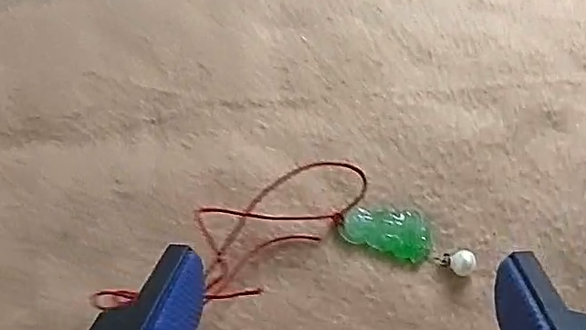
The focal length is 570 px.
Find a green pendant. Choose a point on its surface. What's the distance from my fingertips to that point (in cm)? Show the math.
Where the fingertips would meet: at (342, 262), depth: about 13.1 cm
Green pendant: at (394, 232), depth: about 18.5 cm
Ahead = object depth - fingertip depth = 18.5 - 13.1 = 5.4 cm
Right of the fingertips: about 1.7 cm
Down from the fingertips: about 0.4 cm
Straight-line distance = sqrt(ahead^2 + right^2 + down^2) = sqrt(5.4^2 + 1.7^2 + 0.4^2) = 5.7 cm
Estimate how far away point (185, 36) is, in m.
0.225
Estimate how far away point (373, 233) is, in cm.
18.5
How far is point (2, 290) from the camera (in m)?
0.163
